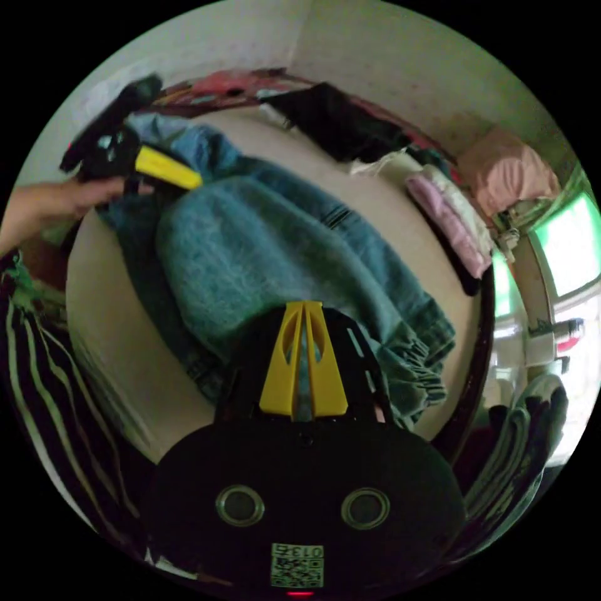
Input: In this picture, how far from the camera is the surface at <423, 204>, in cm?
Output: 32.4
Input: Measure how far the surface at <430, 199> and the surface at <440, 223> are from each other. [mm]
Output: 63
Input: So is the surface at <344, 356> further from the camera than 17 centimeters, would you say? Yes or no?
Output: no
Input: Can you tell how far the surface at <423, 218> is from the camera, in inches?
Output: 13.3
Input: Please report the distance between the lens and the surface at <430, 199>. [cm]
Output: 30.2
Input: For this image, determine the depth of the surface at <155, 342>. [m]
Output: 0.169
